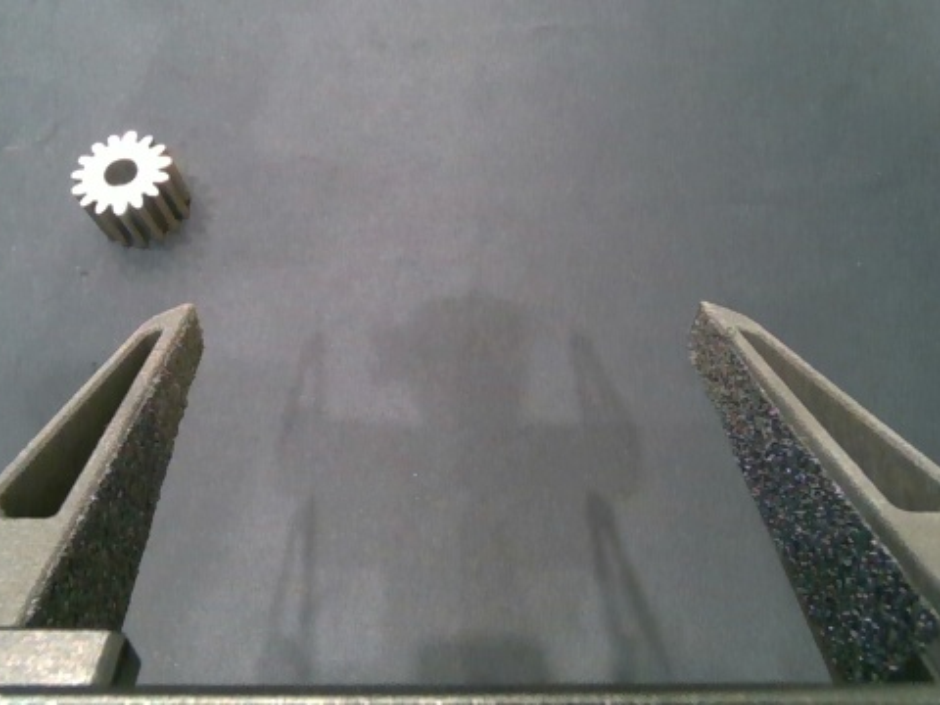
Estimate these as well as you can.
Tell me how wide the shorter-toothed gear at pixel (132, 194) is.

3.9 cm

